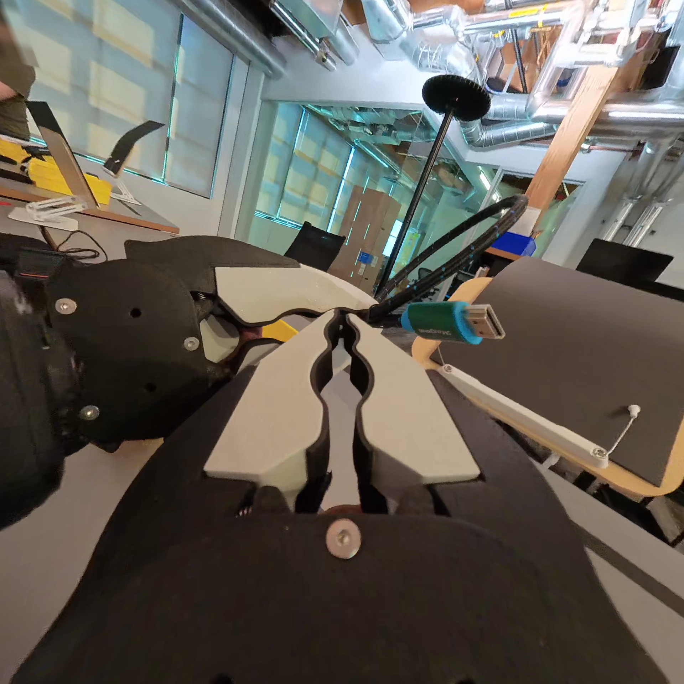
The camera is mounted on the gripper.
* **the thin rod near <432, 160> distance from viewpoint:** 178.8 centimeters
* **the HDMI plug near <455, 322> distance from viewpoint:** 10.3 centimeters
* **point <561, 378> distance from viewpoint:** 39.8 centimeters
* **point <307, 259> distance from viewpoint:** 141.3 centimeters
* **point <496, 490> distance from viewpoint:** 6.1 centimeters
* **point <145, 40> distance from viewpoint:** 347.2 centimeters
